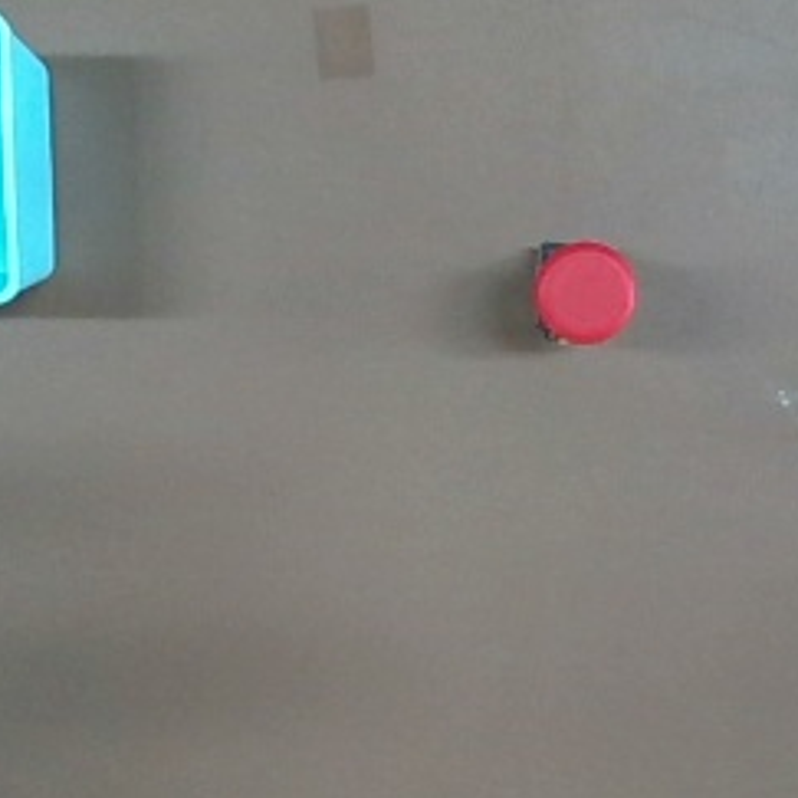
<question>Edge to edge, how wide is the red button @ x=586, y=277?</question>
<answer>~3.7 centimetres</answer>
